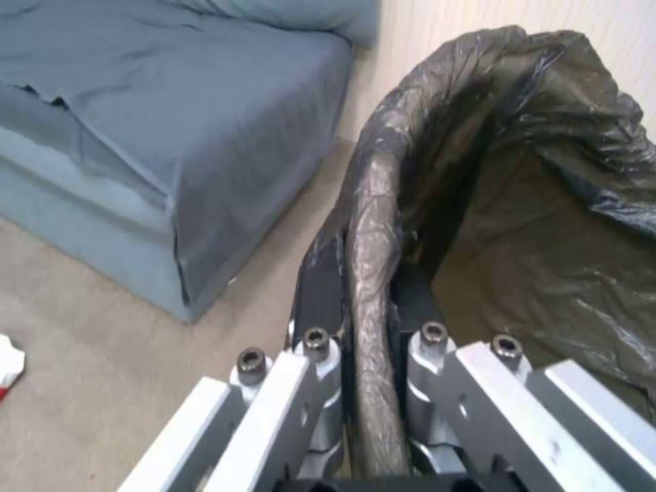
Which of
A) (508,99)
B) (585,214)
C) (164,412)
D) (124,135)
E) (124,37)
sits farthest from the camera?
(124,37)

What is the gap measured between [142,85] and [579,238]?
646 millimetres

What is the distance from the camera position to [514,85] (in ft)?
0.51

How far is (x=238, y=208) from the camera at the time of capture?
1.945 feet

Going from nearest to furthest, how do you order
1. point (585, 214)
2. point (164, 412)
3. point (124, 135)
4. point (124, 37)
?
point (585, 214), point (124, 135), point (164, 412), point (124, 37)

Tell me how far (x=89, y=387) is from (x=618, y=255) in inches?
27.18

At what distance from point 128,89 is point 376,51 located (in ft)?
2.43

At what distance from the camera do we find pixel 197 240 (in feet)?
1.69

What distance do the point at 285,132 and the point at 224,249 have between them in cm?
23.0

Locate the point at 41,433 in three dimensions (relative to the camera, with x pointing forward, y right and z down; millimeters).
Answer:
(500, -427, 204)

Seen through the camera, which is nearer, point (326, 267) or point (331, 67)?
point (326, 267)

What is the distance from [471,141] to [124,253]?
62.0 cm

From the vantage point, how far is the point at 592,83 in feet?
0.51

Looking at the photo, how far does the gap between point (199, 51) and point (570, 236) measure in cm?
75.8

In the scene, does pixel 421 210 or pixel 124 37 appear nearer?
pixel 421 210

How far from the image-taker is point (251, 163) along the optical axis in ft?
1.96

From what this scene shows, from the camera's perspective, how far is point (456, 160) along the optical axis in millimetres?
168

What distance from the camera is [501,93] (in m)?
0.15

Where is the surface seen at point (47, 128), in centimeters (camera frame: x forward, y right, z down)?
(50.5, -42.3, -14.1)

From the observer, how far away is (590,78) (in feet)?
0.51

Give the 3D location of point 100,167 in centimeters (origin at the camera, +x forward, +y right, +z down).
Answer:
(48.1, -32.6, -9.1)

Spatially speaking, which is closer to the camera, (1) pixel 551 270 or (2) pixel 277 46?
(1) pixel 551 270

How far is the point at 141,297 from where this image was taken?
67.7cm
